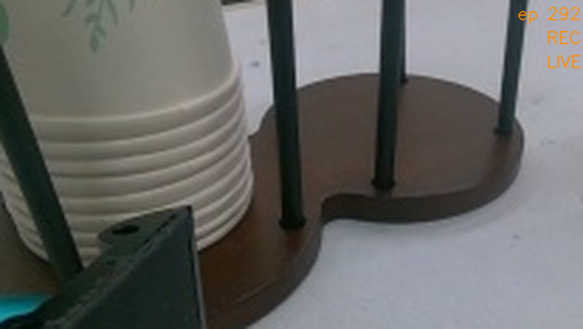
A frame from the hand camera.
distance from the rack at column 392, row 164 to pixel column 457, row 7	0.254 meters
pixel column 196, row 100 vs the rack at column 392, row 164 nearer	pixel column 196, row 100
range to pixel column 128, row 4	0.153 meters
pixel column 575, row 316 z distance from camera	0.165 meters
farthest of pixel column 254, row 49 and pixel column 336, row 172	pixel column 254, row 49
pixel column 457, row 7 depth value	0.422 meters
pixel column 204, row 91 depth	0.171 meters
